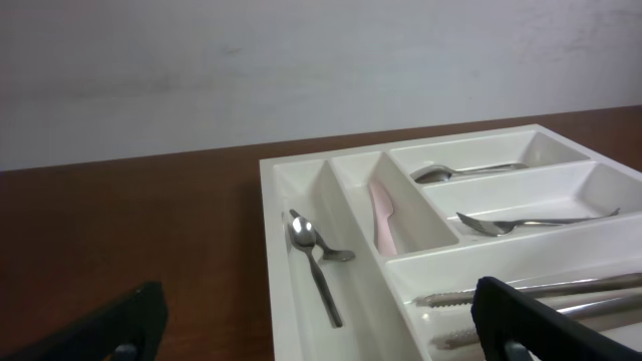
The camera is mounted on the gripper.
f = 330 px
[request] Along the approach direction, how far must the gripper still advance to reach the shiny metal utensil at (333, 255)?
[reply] approx. 20.5 cm
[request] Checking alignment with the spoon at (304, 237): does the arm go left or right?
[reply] left
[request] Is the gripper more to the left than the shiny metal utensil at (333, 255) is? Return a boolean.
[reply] true
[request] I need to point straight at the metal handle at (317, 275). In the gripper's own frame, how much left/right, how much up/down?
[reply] left 0.4 cm and down 15.7 cm
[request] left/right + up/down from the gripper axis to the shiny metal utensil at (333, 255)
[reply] right 1.3 cm and down 15.1 cm
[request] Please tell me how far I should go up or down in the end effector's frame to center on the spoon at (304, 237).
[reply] down 14.5 cm
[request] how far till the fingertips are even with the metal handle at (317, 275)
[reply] approx. 18.2 cm
